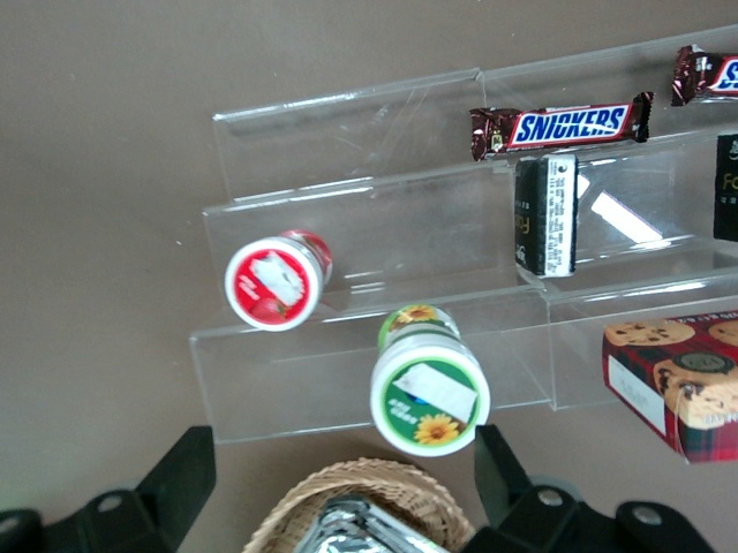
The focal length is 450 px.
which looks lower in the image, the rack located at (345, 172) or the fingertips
The fingertips.
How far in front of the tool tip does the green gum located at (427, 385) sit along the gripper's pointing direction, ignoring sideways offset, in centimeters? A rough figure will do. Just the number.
5
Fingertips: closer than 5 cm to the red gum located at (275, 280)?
No.
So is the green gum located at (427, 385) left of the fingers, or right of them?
right
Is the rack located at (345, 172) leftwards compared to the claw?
Yes.
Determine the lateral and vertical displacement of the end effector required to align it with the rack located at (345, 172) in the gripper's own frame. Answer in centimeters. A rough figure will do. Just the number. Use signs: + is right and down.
[-2, -12]
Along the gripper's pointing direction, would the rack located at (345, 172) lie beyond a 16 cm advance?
Yes.
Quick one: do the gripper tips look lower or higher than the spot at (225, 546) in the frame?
Higher.
